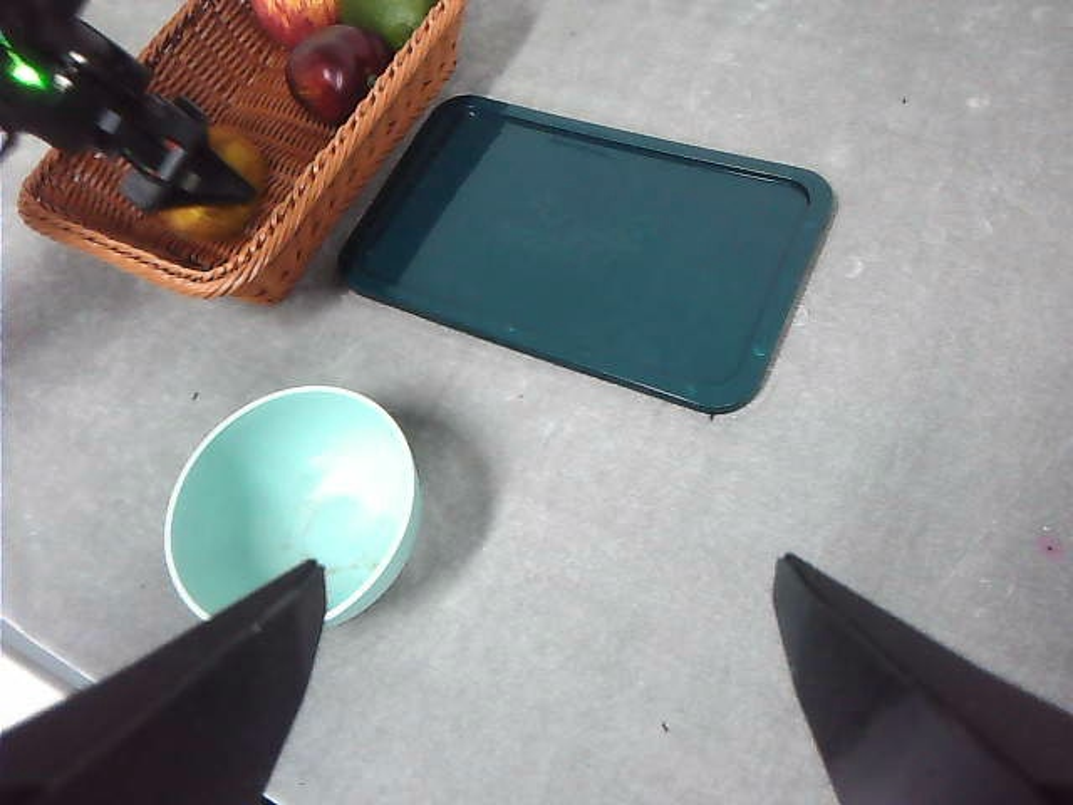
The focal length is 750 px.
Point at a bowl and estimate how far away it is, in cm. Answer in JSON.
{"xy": [294, 497], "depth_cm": 40.8}
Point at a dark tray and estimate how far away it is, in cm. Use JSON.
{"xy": [587, 244], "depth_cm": 44.6}
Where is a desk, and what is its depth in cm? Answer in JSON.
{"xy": [671, 554], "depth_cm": 36.3}
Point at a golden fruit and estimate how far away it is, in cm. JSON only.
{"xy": [238, 155], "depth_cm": 46.9}
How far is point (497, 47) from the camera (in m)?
0.537
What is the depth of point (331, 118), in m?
0.481
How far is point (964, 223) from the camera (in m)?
0.413
